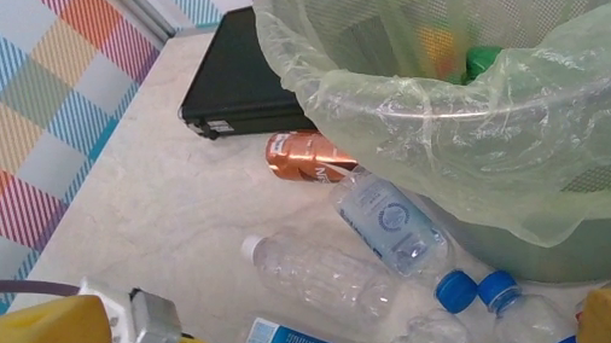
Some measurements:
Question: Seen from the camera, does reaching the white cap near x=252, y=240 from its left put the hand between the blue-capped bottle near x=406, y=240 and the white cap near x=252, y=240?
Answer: no

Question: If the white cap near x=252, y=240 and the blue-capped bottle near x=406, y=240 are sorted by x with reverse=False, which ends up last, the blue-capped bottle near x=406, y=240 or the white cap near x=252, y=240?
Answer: the blue-capped bottle

